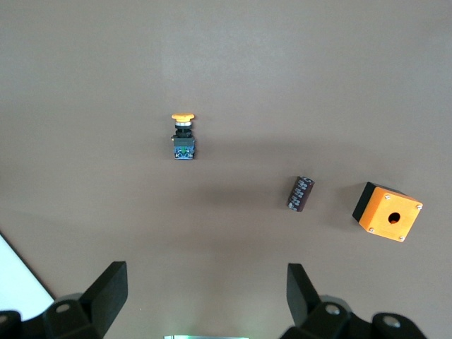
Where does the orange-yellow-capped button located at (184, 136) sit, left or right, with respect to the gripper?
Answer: Left.
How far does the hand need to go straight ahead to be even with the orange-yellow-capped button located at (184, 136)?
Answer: About 32.5 cm.
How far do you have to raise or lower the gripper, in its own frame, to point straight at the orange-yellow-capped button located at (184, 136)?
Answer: Up: 8.2 cm.
